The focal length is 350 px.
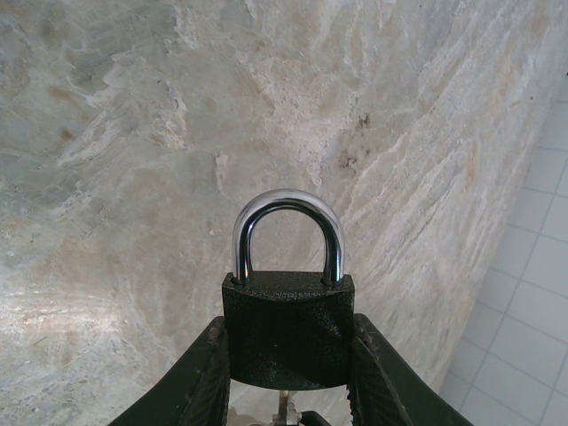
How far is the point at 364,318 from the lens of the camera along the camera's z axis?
88mm

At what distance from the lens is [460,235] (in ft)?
1.42

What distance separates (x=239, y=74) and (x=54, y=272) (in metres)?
0.14

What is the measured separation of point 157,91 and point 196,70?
2.4cm

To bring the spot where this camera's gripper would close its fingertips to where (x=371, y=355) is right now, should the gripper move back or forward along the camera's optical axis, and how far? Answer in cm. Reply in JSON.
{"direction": "back", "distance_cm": 2.6}

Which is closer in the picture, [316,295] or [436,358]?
[316,295]

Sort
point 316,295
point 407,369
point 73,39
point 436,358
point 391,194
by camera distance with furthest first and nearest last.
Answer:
point 436,358 > point 391,194 > point 73,39 > point 316,295 > point 407,369

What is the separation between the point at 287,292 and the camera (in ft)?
0.29

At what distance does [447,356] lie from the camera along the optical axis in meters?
0.53

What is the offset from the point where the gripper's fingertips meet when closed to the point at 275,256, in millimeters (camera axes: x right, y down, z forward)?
(-7, -3, 156)

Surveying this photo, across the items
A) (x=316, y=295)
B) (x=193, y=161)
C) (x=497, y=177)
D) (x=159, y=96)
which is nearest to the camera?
(x=316, y=295)

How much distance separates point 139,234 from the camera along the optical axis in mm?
187

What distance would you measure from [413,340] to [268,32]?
0.39 m

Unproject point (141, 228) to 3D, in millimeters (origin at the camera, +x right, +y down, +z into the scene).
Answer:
(-76, 7, 187)

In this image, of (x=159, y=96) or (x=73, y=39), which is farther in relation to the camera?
(x=159, y=96)

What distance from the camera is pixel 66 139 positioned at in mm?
154

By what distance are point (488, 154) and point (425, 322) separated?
0.22 m

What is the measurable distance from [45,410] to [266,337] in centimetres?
17.1

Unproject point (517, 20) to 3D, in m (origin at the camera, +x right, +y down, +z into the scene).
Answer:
(0.249, -0.206, 0.366)

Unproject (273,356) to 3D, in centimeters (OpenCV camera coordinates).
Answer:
(-0.2, 3.6, 8.9)

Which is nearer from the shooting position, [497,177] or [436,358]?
[497,177]

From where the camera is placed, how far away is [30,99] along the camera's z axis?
0.14 metres

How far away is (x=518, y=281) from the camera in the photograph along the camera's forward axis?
56.5 cm

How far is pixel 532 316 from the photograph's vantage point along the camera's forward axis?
546 mm

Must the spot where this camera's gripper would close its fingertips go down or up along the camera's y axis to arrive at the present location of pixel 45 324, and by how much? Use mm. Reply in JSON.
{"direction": "down", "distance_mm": 22}

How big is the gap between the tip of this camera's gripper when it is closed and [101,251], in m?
0.13

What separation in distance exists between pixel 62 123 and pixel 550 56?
1.814ft
